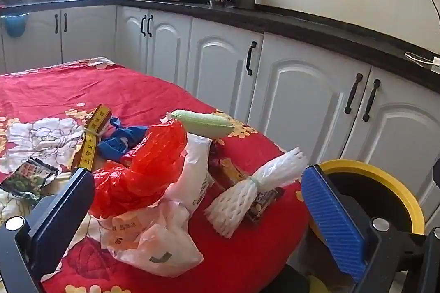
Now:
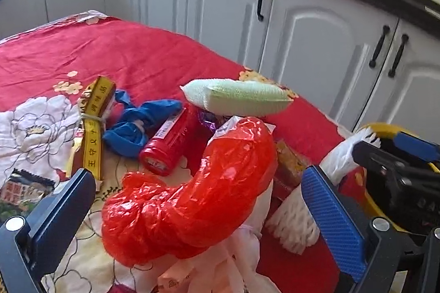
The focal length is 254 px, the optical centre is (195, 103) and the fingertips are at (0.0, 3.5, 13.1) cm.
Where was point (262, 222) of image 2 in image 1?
[193, 203]
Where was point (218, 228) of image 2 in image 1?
[150, 181]
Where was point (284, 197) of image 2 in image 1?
[218, 194]
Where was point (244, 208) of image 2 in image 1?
[164, 171]
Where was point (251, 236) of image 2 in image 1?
[181, 207]
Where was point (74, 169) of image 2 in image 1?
[74, 164]
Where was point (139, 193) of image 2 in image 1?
[112, 169]
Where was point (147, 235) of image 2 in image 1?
[110, 190]
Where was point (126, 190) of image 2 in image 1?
[105, 168]
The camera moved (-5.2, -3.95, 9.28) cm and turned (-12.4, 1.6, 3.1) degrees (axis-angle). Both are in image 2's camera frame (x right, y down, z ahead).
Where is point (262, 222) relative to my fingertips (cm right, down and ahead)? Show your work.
Same point in image 1: (193, 203)
Lens distortion: too large to triangulate
Depth by eye ~ 16.0 cm
Right of the camera ~ 4.7 cm
Down from the camera ~ 8.4 cm
From the fingertips = (right, down, depth) - fingertips = (4.7, 8.4, 16.0) - (0.0, 3.5, 13.1) = (4.7, 4.9, 2.9) cm
Would closing now pinch that exact spot? no
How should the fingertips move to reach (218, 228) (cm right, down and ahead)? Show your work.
Same point in image 1: (150, 181)
Lens distortion: significant, but it mostly cancels in the depth
With the camera's turn undone = (150, 181) rotated by (12.4, -1.6, -3.1) degrees = (147, 126)
Disparity in y = 126 - 228 = -102 px
Pixels from centre = 126 - 103 = 23 px
Depth = (focal length * move down - pixels from centre * move ahead) / disparity = (254 * (-3.95) - 23 * 9.28) / (-102) = (-1003.3 - 213.44) / (-102) = -1216.74 / (-102) = 11.9 cm
Right of the camera ~ 1.2 cm
Down from the camera ~ 6.4 cm
From the fingertips = (right, down, depth) - fingertips = (1.2, 6.4, 11.9) - (0.0, 3.5, 13.1) = (1.2, 2.9, -1.2) cm
Would closing now pinch that exact spot? no
